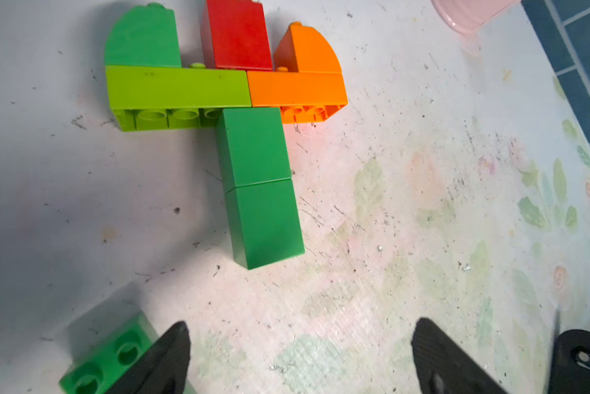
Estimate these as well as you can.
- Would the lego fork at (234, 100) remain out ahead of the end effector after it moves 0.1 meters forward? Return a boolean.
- False
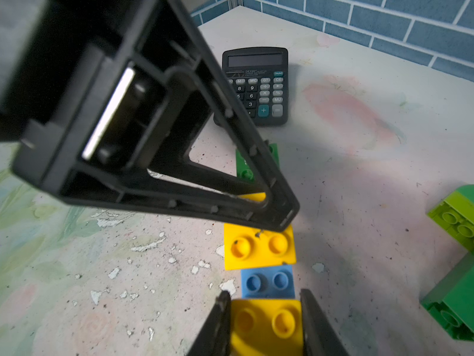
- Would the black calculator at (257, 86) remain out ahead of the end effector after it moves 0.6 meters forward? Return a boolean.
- False
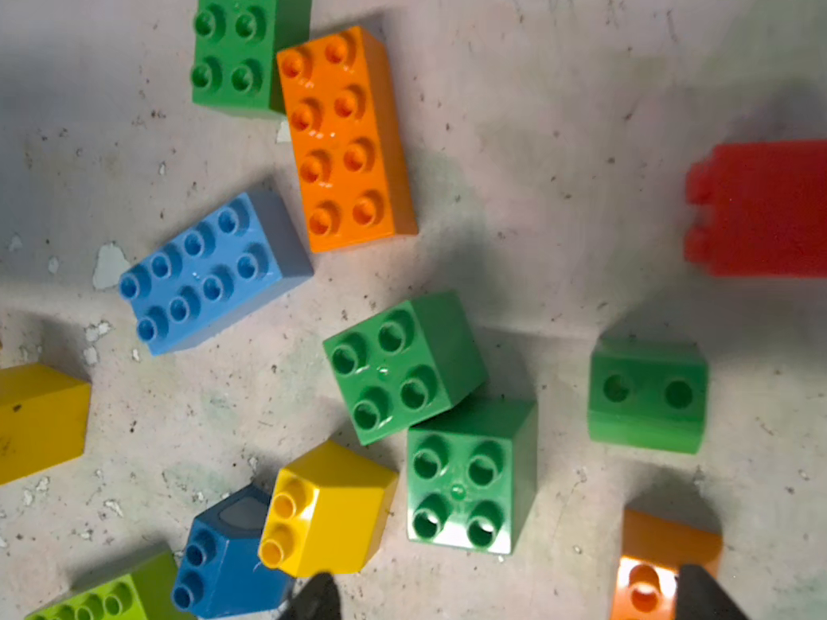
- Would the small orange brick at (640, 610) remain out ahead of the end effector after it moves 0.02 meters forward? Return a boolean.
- True
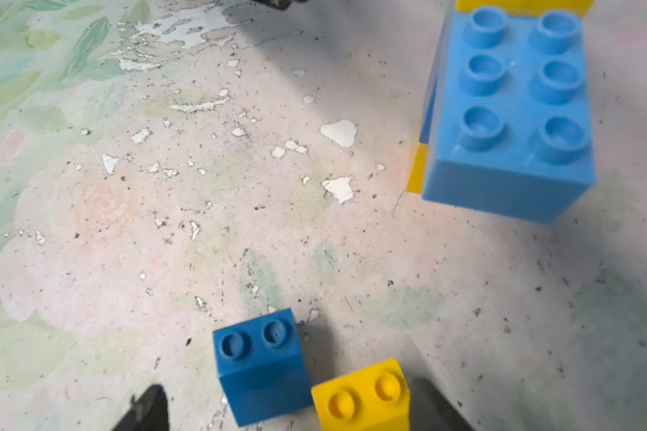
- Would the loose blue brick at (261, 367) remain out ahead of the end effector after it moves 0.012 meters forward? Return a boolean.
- True
